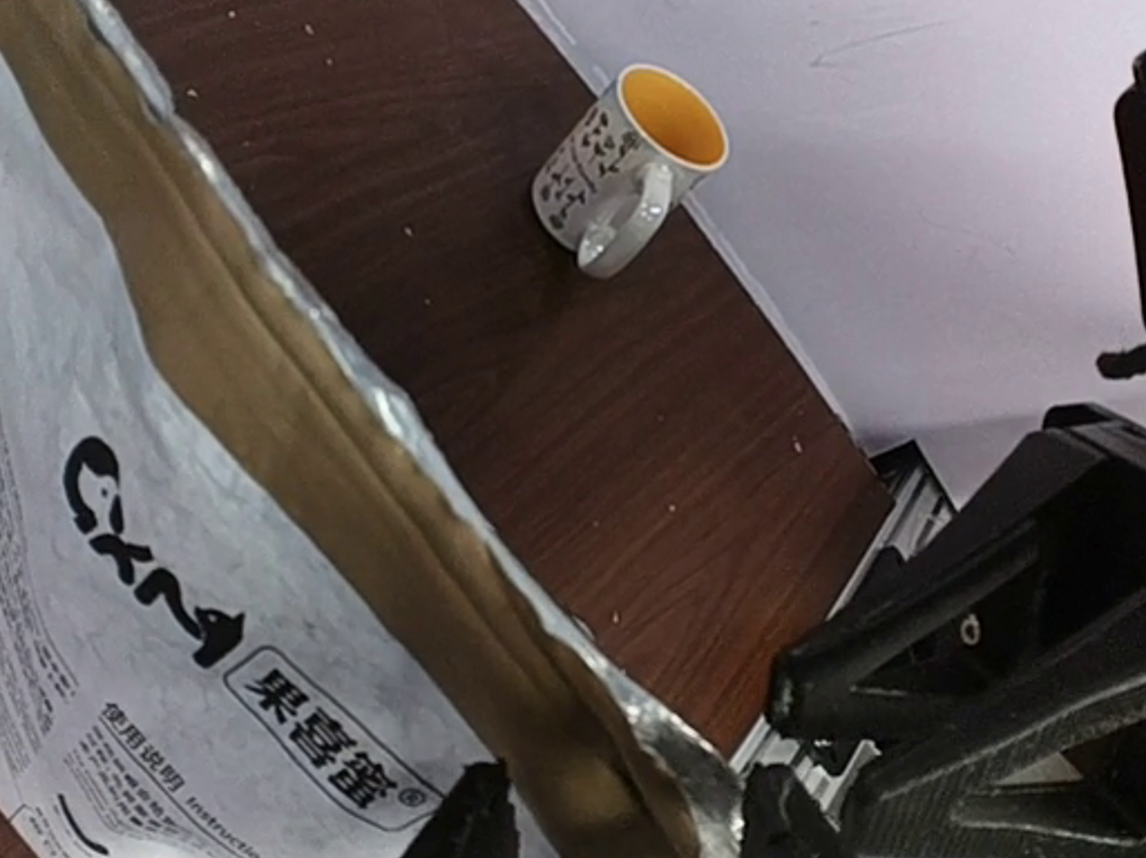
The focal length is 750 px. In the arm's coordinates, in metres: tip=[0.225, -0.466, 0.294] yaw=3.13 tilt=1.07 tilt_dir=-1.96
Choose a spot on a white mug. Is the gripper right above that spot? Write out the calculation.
White mug: at (619, 175)
Where the gripper would land: (630, 799)
Offset right in the image ≈ 0.110 m
Offset up in the image ≈ 0.350 m
Image right, in the arm's axes = (cos(yaw), sin(yaw)) = (cos(3.13), sin(3.13)) = (-1.000, 0.012)
Image up, in the arm's axes = (-sin(yaw), cos(yaw)) = (-0.012, -1.000)
Move = offset right × image right + offset up × image up = 0.110 × (-1.000, 0.012) + 0.350 × (-0.012, -1.000) = (-0.114, -0.349) m
Target = tip + move = (0.225, -0.466) + (-0.114, -0.349) = (0.111, -0.815) m
Distance to move = √((-0.114)² + (-0.349)²) = 0.367 m
Lined up (within 0.02 m)? 0.367 ≥ 0.02, so no
